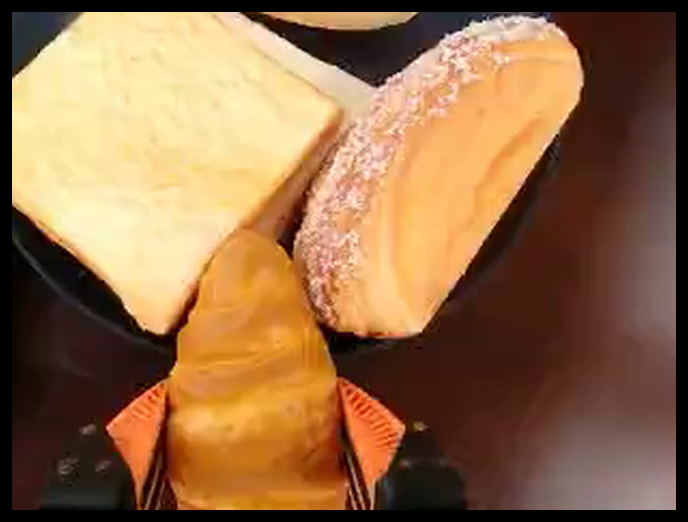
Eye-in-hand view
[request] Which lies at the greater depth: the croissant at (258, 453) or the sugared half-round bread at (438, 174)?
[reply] The sugared half-round bread
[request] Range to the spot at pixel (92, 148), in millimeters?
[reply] 185 millimetres
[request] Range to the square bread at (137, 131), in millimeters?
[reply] 189 millimetres
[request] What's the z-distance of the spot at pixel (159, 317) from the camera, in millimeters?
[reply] 178 millimetres
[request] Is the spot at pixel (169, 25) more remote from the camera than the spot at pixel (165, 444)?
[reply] Yes
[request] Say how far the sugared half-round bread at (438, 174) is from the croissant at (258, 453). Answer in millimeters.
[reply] 108 millimetres
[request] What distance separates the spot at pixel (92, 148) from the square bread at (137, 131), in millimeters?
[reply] 18 millimetres
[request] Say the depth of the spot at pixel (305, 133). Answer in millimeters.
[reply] 200 millimetres
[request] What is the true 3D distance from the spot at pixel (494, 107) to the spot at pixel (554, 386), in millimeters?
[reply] 120 millimetres
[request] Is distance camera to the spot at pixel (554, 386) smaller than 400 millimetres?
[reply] Yes
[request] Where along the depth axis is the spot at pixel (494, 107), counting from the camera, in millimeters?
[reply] 192 millimetres
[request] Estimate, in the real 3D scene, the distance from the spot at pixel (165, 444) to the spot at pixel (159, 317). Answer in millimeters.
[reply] 48 millimetres
